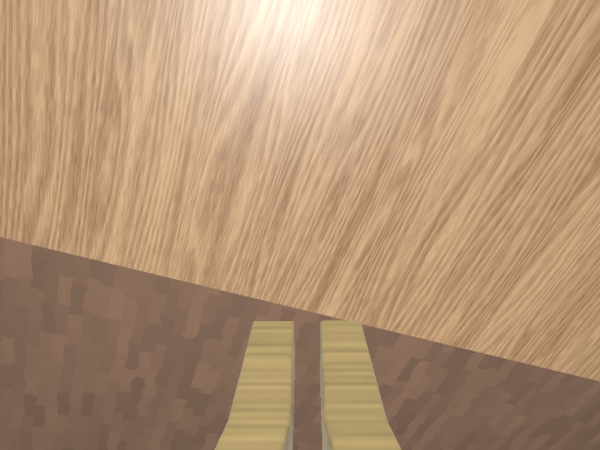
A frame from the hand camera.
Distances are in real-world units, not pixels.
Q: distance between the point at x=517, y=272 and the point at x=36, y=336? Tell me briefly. Somewhere around 140.2 cm.
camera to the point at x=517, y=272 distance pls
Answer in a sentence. I'd estimate 58.3 cm.
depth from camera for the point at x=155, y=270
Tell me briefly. 57.7 cm, roughly.
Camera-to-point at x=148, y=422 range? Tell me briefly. Estimated at 175.7 cm.
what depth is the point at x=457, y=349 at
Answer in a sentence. It's about 156.6 cm away.
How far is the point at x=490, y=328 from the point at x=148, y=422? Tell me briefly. roughly 144.7 cm
